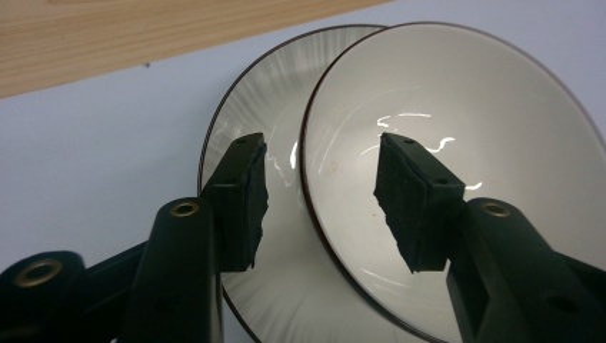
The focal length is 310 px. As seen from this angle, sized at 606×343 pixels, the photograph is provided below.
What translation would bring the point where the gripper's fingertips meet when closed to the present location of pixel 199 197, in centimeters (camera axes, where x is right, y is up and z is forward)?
(-3.2, -1.1, -2.7)

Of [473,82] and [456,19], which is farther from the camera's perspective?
[456,19]

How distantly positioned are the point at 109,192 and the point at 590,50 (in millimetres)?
351

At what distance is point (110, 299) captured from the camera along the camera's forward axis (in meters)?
0.063

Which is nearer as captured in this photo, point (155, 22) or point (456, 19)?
point (155, 22)

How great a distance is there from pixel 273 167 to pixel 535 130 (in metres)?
0.121

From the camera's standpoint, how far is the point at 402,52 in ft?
0.414

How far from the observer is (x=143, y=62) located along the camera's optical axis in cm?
19.8

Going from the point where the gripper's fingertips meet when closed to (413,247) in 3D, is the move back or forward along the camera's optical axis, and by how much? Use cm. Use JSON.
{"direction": "back", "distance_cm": 2.1}

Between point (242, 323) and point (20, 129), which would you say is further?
point (20, 129)

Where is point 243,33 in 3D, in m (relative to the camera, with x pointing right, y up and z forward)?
(-0.042, 0.097, 0.218)

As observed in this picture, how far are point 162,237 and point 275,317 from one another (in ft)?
0.257

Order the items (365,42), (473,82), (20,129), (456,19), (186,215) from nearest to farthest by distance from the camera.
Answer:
(186,215) → (365,42) → (473,82) → (20,129) → (456,19)

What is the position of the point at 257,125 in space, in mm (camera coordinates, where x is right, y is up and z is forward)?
(-23, 24, 160)

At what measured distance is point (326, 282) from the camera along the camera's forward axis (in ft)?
0.492

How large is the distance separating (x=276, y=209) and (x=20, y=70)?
0.175 m

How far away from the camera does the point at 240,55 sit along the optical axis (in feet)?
0.626

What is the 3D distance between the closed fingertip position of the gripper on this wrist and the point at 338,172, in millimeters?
66

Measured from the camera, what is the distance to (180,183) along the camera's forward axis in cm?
16.1

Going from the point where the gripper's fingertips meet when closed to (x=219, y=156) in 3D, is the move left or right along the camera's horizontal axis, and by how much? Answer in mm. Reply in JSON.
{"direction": "left", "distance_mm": 43}

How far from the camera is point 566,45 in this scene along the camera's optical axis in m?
0.241

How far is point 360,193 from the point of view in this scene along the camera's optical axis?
6.71 inches

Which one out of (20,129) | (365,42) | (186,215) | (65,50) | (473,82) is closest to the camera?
(186,215)

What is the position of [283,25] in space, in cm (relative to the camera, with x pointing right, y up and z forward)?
(-1.4, 10.7, 22.6)

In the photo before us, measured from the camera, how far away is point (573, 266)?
65 mm

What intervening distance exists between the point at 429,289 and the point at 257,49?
0.168m

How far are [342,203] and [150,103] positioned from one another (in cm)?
12.0
